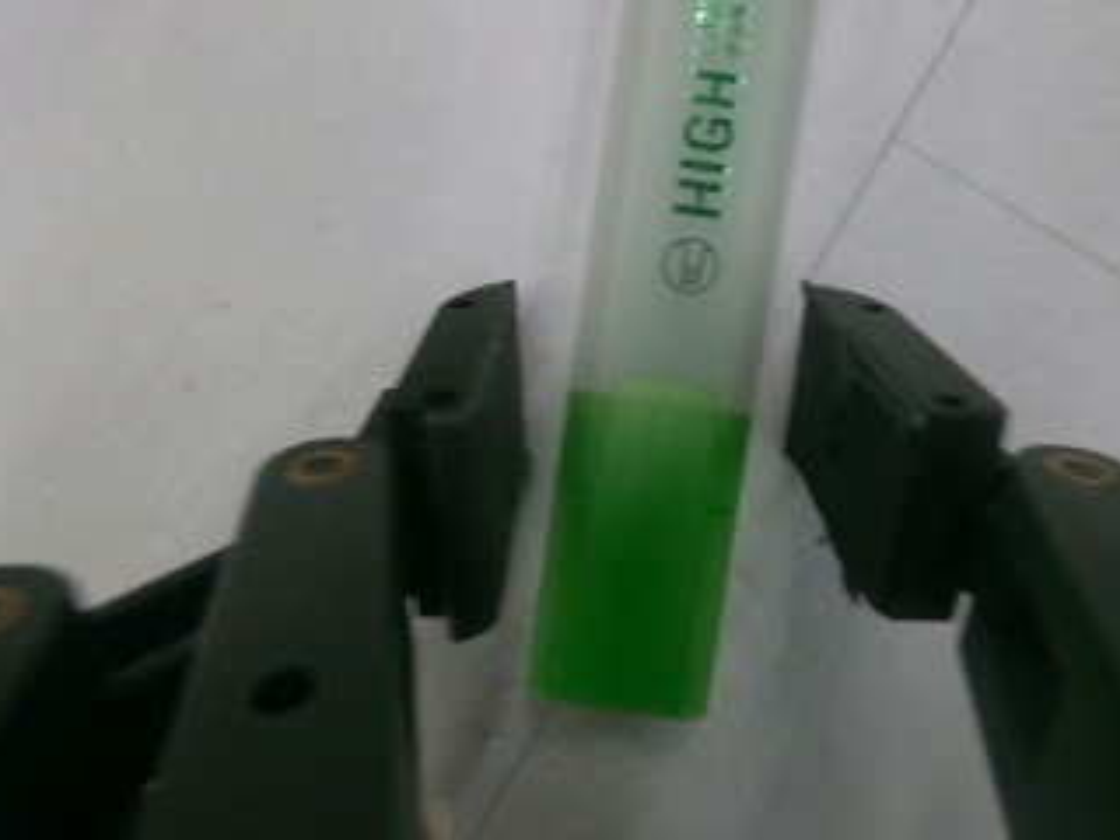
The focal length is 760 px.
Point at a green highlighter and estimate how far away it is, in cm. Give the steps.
Position in the image: (705, 113)
Edges: (581, 335), (758, 362)
Apparent span = sqrt((758 - 581)^2 + (362 - 335)^2) = 179 px
Real span: about 2.3 cm
Distance from the camera = focal length * real span / apparent span = 760 * 2.3 / 179 = 9.8 cm
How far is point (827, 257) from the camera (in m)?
0.107
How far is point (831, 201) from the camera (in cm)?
10.7
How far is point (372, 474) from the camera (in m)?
0.071
